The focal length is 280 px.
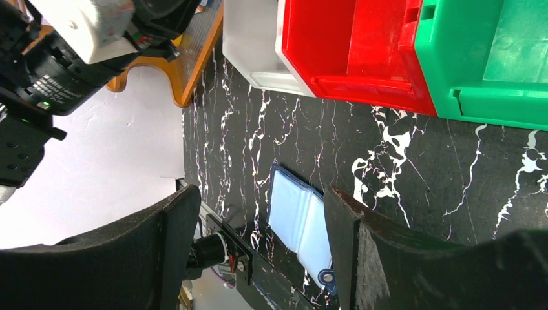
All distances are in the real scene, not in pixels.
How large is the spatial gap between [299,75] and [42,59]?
216 mm

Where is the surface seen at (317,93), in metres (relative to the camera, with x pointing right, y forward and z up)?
(0.042, 0.273, 0.063)

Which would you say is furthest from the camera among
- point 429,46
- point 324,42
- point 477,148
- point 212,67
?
point 212,67

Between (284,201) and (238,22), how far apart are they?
234mm

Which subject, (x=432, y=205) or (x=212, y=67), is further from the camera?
(x=212, y=67)

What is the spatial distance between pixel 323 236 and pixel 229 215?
0.280 m

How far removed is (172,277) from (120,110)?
683mm

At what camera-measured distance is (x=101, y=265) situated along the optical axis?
0.209 ft

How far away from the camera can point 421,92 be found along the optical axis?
18.0 centimetres

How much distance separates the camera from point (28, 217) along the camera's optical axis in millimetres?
631

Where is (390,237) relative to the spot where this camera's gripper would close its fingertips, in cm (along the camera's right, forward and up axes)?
(3.9, -7.3, -0.4)

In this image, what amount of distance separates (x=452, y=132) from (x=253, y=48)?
24.0cm

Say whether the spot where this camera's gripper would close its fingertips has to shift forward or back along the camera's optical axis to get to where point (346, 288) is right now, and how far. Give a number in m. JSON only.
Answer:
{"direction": "back", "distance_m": 0.045}

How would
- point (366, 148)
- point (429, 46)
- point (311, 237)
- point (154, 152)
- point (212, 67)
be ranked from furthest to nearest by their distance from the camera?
point (154, 152) → point (212, 67) → point (311, 237) → point (366, 148) → point (429, 46)

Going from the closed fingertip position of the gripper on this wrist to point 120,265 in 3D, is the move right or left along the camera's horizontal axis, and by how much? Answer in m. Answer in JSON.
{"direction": "left", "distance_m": 0.032}

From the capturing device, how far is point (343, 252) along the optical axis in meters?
0.108

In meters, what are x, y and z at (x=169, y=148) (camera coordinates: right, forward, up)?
(-0.290, 0.774, 0.027)

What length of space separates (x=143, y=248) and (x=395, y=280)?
71 mm

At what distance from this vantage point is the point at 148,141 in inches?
29.08

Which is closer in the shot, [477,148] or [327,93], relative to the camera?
[477,148]

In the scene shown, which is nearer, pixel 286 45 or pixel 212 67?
pixel 286 45

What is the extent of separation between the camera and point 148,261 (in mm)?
88

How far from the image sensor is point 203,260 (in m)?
0.532

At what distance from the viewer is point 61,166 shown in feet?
2.108

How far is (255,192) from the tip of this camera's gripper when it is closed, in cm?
32.3

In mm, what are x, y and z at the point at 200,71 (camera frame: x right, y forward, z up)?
(-147, 550, 171)

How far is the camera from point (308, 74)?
258mm
